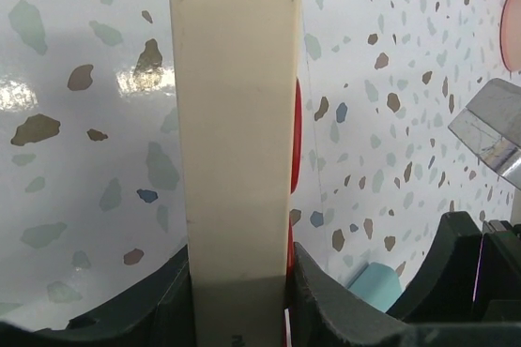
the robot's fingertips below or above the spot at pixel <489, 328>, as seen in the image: Above.
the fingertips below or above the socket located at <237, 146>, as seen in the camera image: Below.
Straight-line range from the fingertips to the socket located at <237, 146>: 0.065 m.
